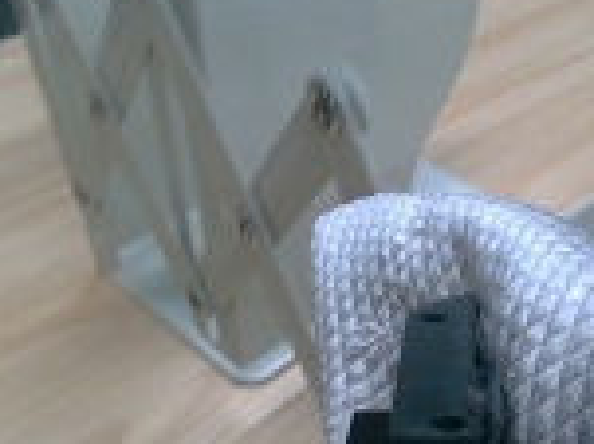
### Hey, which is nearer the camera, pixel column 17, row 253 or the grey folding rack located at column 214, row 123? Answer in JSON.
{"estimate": "grey folding rack located at column 214, row 123"}

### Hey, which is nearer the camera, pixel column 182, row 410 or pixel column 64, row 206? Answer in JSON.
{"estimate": "pixel column 182, row 410"}

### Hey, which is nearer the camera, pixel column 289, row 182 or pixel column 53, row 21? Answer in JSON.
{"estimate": "pixel column 289, row 182"}

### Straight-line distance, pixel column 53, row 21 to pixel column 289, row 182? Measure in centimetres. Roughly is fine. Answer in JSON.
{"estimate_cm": 9}

